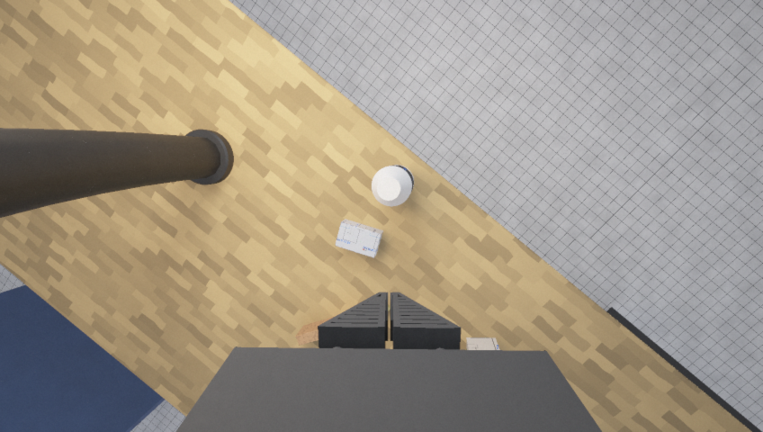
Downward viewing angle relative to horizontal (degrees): 78 degrees
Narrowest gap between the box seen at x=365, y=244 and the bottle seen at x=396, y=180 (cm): 5cm
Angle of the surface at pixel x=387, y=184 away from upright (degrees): 90 degrees
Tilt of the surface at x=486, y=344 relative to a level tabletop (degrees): 90 degrees
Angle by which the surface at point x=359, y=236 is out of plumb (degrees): 90 degrees
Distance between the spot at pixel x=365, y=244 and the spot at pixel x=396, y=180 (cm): 15cm
